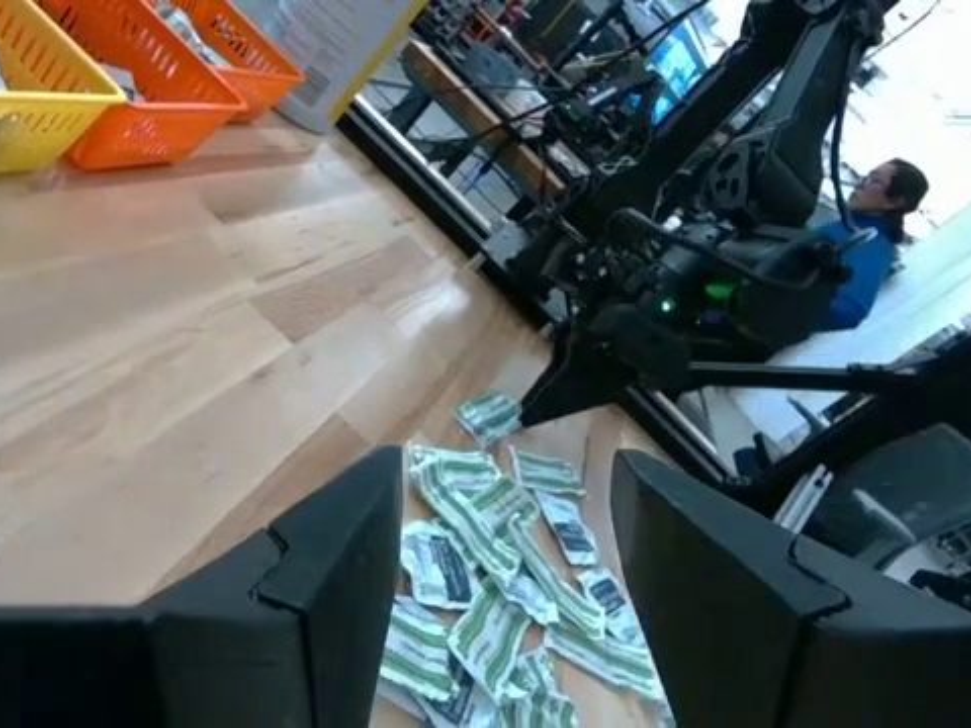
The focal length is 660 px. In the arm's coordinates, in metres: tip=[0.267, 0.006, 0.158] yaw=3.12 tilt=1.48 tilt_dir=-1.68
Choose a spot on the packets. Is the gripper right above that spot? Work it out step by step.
Packets: pixel (502, 567)
Spot straight below the gripper: below the image
Offset right in the image ~ 0.149 m
Offset up in the image ~ 0.186 m
Image right, in the arm's axes = (cos(yaw), sin(yaw)) = (cos(3.12), sin(3.12)) = (-1.000, 0.022)
Image up, in the arm's axes = (-sin(yaw), cos(yaw)) = (-0.022, -1.000)
Move = offset right * image right + offset up * image up = 0.149 * (-1.000, 0.022) + 0.186 * (-0.022, -1.000) = (-0.153, -0.183) m
New position = tip + move = (0.267, 0.006) + (-0.153, -0.183) = (0.114, -0.177) m
Distance to move = sqrt((-0.153)**2 + (-0.183)**2) = 0.239 m
Lined up (within 0.02 m)? 0.239 >= 0.02, so no
